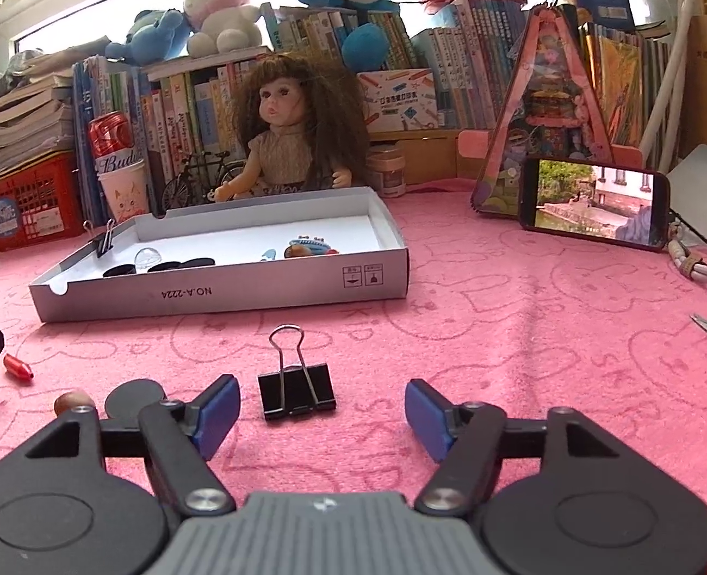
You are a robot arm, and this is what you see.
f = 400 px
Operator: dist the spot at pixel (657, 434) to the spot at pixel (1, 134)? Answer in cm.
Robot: Close to 90.1 cm.
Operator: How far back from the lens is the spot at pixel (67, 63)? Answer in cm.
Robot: It's roughly 49.6 cm from the lens.
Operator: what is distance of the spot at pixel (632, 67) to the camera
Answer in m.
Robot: It's 0.497 m away.
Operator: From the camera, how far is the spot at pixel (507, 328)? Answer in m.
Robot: Roughly 0.229 m.
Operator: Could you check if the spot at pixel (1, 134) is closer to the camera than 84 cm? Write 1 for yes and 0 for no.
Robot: 1
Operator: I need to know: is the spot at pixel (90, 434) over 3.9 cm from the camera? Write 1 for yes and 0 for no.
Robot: 1
